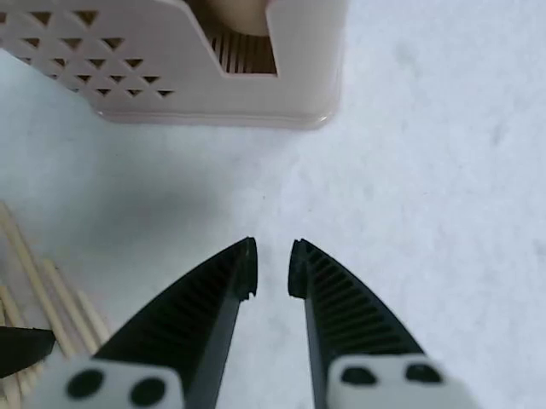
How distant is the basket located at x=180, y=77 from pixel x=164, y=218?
8.1 centimeters

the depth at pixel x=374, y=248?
19.9 centimeters

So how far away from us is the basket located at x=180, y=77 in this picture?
16.6 centimeters

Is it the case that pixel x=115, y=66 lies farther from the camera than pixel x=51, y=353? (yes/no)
No

